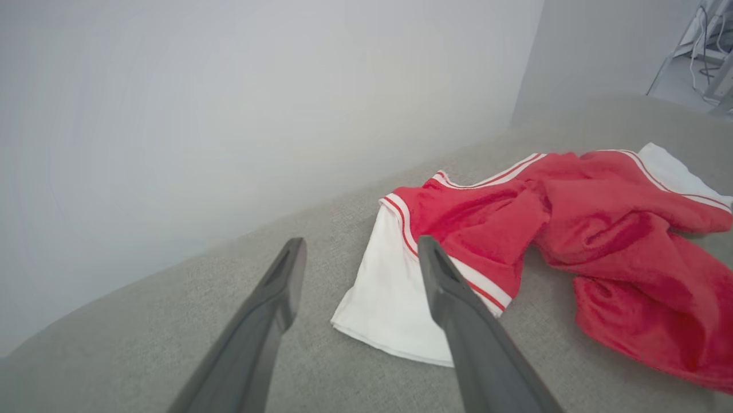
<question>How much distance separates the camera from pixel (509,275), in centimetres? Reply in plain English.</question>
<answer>Measured from the camera, pixel (509,275) is 21.8 cm away.</answer>
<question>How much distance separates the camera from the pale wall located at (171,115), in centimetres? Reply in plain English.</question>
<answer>Measured from the camera, the pale wall located at (171,115) is 36.3 cm away.</answer>
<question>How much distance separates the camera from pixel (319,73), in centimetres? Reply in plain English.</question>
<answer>Measured from the camera, pixel (319,73) is 42.1 cm away.</answer>
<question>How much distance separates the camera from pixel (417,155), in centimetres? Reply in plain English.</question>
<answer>Measured from the camera, pixel (417,155) is 60.7 cm away.</answer>
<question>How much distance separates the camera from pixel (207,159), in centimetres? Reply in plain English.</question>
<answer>Measured from the camera, pixel (207,159) is 41.4 cm away.</answer>
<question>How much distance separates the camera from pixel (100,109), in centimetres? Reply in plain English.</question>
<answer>Measured from the camera, pixel (100,109) is 32.3 cm away.</answer>
